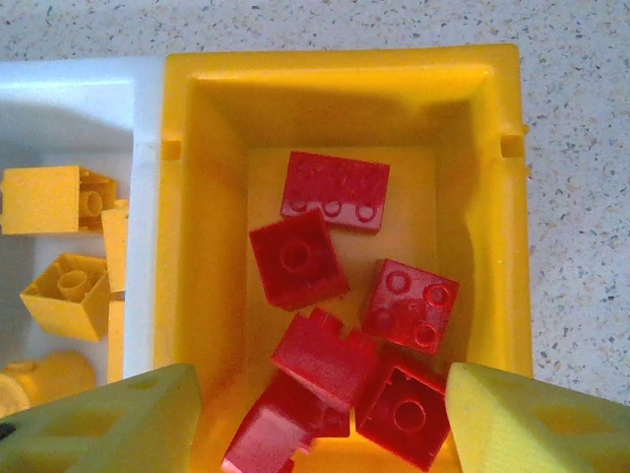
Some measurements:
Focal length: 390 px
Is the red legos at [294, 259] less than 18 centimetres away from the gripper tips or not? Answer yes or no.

Yes

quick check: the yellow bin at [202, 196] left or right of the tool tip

Left

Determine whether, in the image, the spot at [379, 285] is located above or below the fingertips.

Above

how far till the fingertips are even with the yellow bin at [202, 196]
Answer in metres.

0.066 metres

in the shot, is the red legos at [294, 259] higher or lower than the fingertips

Higher

